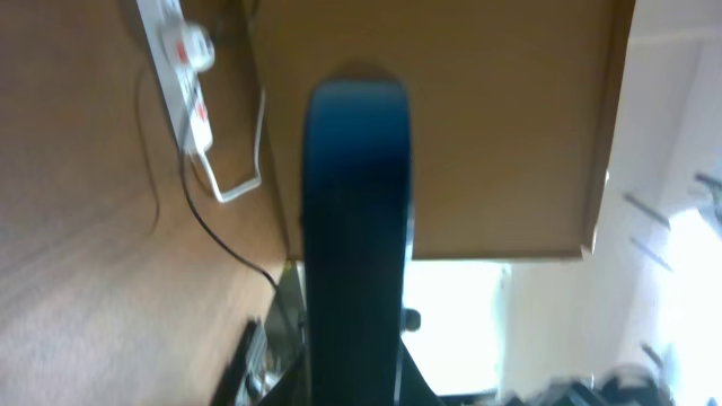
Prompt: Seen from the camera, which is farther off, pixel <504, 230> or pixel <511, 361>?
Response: pixel <511, 361>

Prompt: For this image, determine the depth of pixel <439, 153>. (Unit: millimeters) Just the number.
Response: 860

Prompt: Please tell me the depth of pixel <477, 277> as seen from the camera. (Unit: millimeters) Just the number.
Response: 2834

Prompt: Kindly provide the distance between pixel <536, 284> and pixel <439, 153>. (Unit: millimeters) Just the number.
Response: 2394

